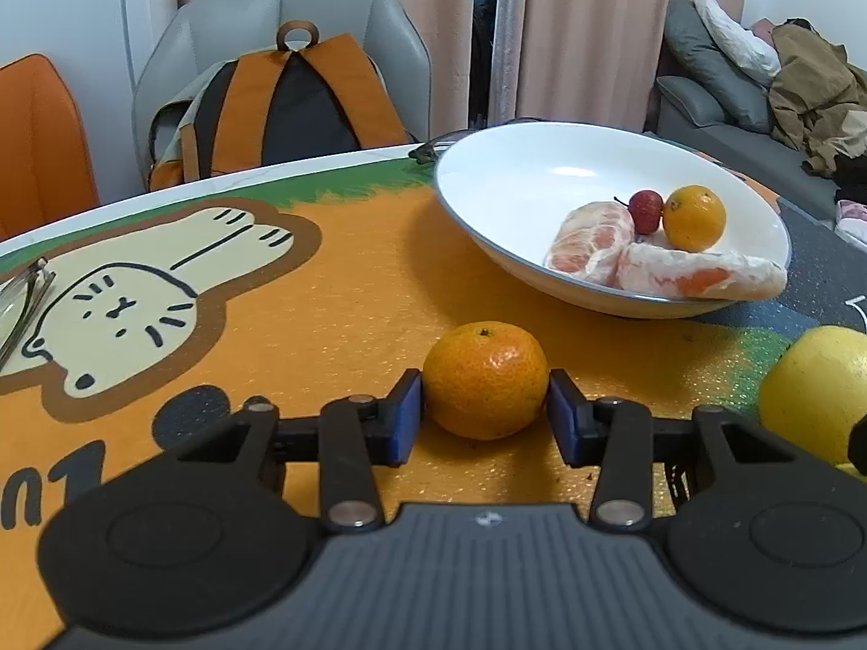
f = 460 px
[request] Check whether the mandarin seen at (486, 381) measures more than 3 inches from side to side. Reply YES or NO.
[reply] NO.
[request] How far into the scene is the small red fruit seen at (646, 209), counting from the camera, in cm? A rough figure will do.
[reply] Approximately 26 centimetres.
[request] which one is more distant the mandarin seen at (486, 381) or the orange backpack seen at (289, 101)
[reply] The orange backpack.
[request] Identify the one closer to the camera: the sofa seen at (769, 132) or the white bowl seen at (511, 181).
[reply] The white bowl.
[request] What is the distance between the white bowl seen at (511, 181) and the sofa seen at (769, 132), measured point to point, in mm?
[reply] Approximately 1871 millimetres.
